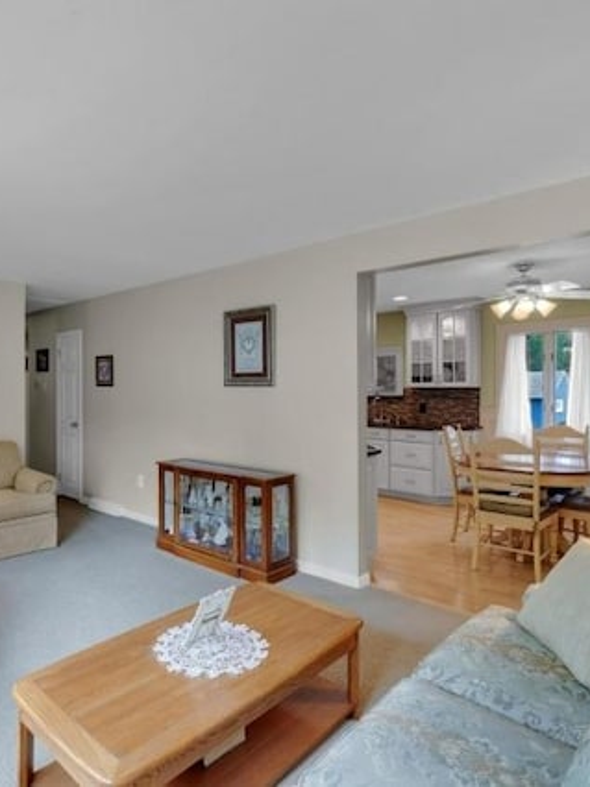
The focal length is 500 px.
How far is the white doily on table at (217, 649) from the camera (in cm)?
174.0
